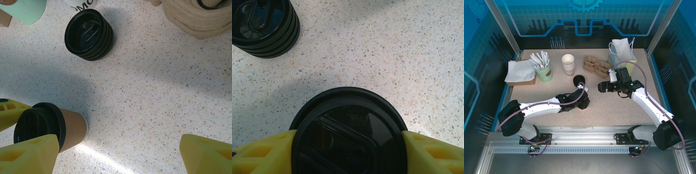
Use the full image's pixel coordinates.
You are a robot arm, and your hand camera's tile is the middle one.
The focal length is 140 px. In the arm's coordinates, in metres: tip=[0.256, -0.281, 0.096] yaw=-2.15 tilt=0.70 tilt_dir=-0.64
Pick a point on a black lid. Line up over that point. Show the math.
Black lid: pixel (348, 123)
Going straight down, the gripper lands at: (349, 138)
Offset right in the image ≈ -0.002 m
Offset up in the image ≈ 0.010 m
Image right, in the arm's axes = (cos(yaw), sin(yaw)) = (cos(-2.15), sin(-2.15)) = (-0.547, -0.837)
Image up, in the arm's axes = (-sin(yaw), cos(yaw)) = (0.837, -0.547)
Move = offset right * image right + offset up * image up = -0.002 * (-0.547, -0.837) + 0.010 * (0.837, -0.547) = (0.009, -0.004) m
Goal = tip + move = (0.256, -0.281) + (0.009, -0.004) = (0.265, -0.285) m
Length of the move = sqrt(0.009^2 + (-0.004)^2) = 0.010 m
Already lined up (within 0.02 m)? 0.010 < 0.02, so yes
